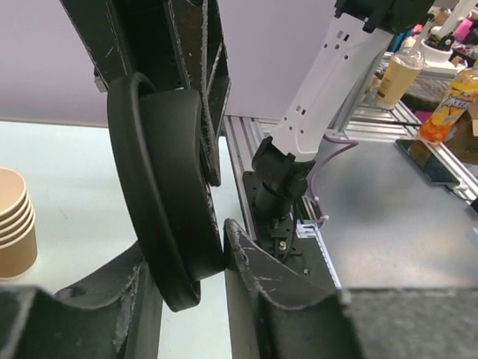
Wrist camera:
Q: To grasp the cup located at 405,65, what opening width is needed?
A: 14.0 centimetres B: 8.1 centimetres
A: B: 8.1 centimetres
Q: What's the distance from my viewpoint to the cup located at 405,65?
A: 92.5 centimetres B: 154.4 centimetres
A: A: 92.5 centimetres
